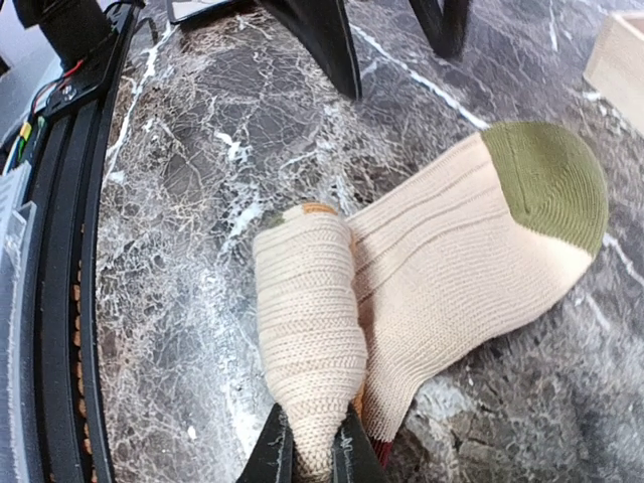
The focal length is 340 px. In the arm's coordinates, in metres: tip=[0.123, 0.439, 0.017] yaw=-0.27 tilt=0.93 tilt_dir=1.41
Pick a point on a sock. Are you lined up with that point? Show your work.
Sock: pixel (479, 242)
Going straight down, the gripper lands at: (320, 415)
Error right in the image ≈ 0.061 m
Error up in the image ≈ 0.055 m
Image right, in the arm's axes = (cos(yaw), sin(yaw)) = (cos(-0.27), sin(-0.27)) = (0.964, -0.267)
Image up, in the arm's axes = (-sin(yaw), cos(yaw)) = (0.267, 0.964)
Move = error right × image right + error up × image up = 0.061 × (0.964, -0.267) + 0.055 × (0.267, 0.964) = (0.073, 0.037) m
Goal = tip + move = (0.123, 0.439) + (0.073, 0.037) = (0.196, 0.476) m
Distance to move = √(0.073² + 0.037²) = 0.082 m
Lined up (within 0.02 m)? 0.082 ≥ 0.02, so no
